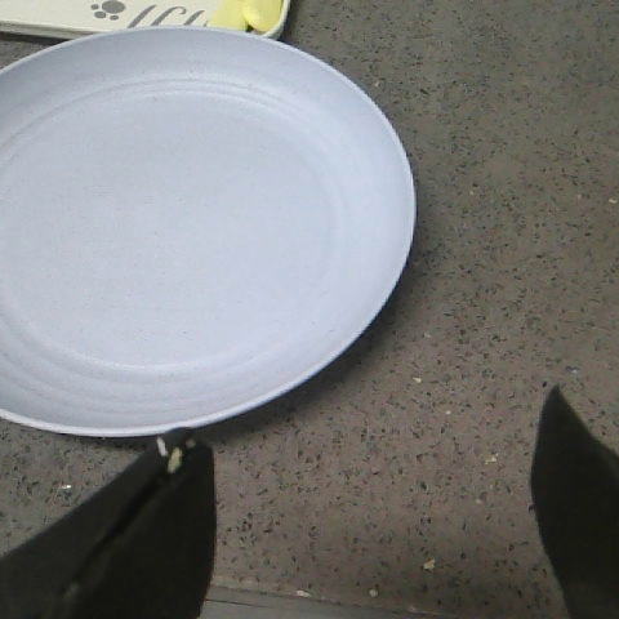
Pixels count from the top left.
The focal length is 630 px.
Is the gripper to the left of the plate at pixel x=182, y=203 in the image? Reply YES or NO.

NO

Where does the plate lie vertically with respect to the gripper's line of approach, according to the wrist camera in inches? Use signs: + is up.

+0.1

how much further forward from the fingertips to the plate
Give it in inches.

8.4

